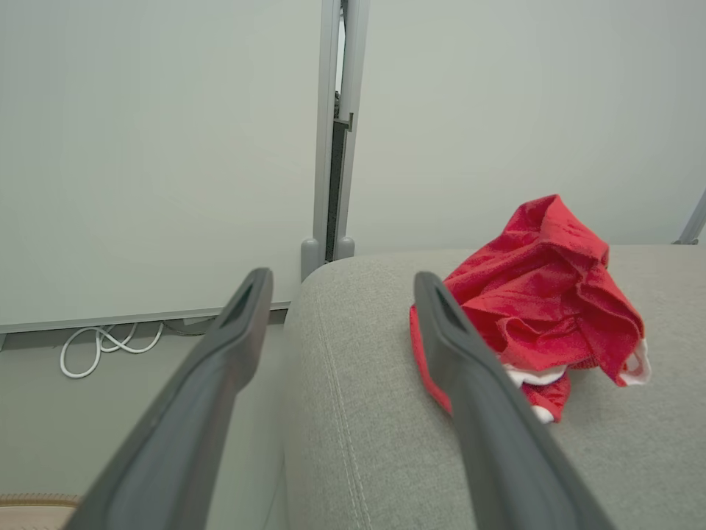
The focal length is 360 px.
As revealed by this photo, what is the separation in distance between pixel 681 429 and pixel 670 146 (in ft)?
3.089

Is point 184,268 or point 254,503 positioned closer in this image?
point 254,503

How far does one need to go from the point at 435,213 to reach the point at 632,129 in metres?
0.513

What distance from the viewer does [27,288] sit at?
664 mm

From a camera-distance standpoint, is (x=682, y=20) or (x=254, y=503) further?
(x=682, y=20)

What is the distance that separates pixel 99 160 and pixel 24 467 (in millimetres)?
512

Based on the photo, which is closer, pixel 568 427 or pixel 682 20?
pixel 568 427

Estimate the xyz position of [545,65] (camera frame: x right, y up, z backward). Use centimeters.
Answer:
(38.0, 39.6, -70.0)

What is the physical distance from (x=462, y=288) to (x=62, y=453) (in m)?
0.690

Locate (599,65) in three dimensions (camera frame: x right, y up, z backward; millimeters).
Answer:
(511, 412, -727)

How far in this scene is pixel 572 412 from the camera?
0.265 meters

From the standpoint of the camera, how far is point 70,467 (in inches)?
21.26

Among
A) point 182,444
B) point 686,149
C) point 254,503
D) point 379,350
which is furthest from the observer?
point 686,149

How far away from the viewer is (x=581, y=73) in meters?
0.725

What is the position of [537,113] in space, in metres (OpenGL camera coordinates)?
(0.388, 0.318, -0.750)

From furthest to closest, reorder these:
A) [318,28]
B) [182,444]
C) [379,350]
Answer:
[318,28] > [379,350] > [182,444]

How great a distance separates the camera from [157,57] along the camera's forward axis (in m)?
0.543

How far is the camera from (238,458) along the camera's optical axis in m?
0.588

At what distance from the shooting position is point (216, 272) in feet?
2.482

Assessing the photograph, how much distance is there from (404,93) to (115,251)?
63.1 cm

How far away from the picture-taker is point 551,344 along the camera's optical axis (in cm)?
25.4

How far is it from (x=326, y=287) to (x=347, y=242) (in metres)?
0.365

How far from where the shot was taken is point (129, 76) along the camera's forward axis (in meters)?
0.545
